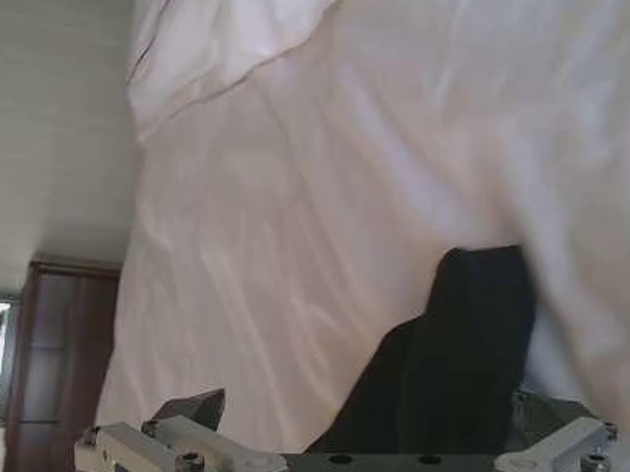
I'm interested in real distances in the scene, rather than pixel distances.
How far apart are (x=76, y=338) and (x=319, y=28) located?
8.857 ft

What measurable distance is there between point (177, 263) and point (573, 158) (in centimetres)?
65.8

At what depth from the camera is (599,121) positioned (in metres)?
0.225

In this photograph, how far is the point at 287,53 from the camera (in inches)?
24.23

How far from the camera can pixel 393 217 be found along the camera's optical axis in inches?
13.37

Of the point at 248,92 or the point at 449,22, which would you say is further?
the point at 248,92

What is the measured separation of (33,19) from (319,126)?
323.4 centimetres

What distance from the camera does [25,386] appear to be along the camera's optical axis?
9.207 feet

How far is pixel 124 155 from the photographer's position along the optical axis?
3333mm

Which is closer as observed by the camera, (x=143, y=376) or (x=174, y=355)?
(x=174, y=355)

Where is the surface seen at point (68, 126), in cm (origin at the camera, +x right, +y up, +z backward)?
(-128.5, 57.2, -325.2)

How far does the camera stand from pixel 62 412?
2.873 m

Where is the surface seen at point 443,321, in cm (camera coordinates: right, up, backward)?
(5.4, -3.6, -25.4)

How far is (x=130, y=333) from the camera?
3.873 ft

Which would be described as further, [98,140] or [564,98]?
[98,140]

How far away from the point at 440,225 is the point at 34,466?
3086 mm

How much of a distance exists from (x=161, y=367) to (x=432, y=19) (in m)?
0.682

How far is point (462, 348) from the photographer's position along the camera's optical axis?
0.799 feet

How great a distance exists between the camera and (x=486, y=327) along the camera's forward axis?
0.788ft

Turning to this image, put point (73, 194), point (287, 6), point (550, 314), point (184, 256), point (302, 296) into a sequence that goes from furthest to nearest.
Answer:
point (73, 194) > point (184, 256) > point (287, 6) > point (302, 296) > point (550, 314)

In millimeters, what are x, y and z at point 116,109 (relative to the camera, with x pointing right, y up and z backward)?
(-1059, 678, -3330)

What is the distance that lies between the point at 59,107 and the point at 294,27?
119.06 inches

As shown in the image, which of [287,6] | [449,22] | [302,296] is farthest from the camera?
[287,6]
